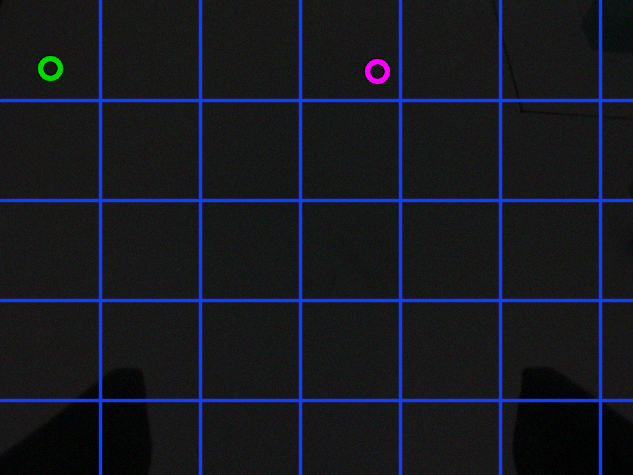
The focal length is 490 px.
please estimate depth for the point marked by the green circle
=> 0.483m.
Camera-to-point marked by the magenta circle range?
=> 0.494m.
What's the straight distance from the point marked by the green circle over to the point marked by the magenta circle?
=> 0.322m.
